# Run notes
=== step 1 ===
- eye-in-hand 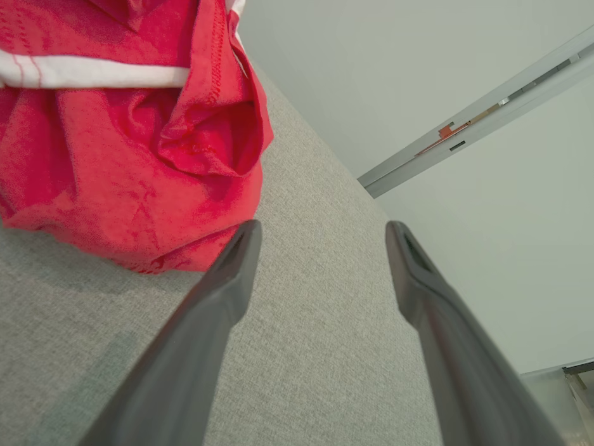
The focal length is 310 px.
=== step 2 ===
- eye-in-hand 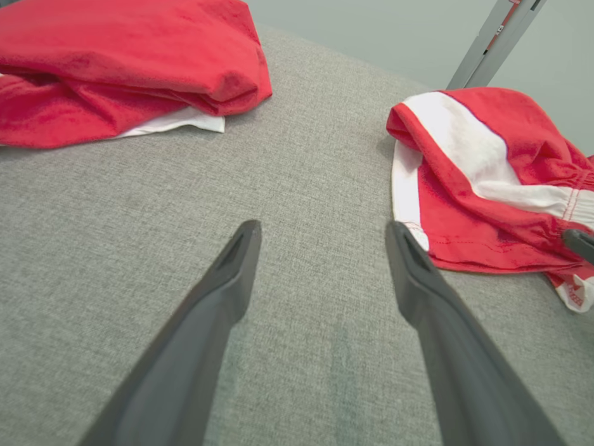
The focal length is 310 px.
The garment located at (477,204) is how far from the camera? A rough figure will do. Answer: 0.19 meters
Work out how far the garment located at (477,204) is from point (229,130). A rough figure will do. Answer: 0.17 meters
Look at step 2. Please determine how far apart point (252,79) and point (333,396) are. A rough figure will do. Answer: 0.18 meters
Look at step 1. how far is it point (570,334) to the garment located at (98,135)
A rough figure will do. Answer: 1.32 meters
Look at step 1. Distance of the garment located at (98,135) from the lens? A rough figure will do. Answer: 0.12 meters
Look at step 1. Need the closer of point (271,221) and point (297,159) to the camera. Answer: point (271,221)
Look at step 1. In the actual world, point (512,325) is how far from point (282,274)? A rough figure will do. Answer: 1.05 meters
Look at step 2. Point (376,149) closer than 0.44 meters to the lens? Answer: yes
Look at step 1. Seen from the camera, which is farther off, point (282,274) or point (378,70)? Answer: point (378,70)
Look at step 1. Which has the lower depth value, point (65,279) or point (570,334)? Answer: point (65,279)
